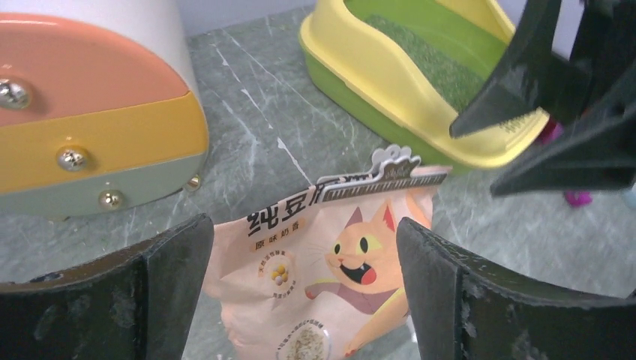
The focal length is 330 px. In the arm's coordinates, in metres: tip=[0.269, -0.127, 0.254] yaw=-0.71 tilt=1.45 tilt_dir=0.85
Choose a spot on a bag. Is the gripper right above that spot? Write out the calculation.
Bag: at (305, 283)
Going straight down, the gripper lands at: (294, 292)
Gap right in the picture ≈ 0.009 m
Gap up in the picture ≈ 0.011 m
Picture right, in the arm's axes = (cos(yaw), sin(yaw)) = (cos(-0.71), sin(-0.71)) = (0.758, -0.652)
Picture up, in the arm's axes = (-sin(yaw), cos(yaw)) = (0.652, 0.758)
Move = gap right × picture right + gap up × picture up = 0.009 × (0.758, -0.652) + 0.011 × (0.652, 0.758) = (0.014, 0.002) m
Target = tip + move = (0.269, -0.127) + (0.014, 0.002) = (0.283, -0.125) m
Length of the move = √(0.014² + 0.002²) = 0.014 m
Lined up (within 0.02 m)? 0.014 < 0.02, so yes
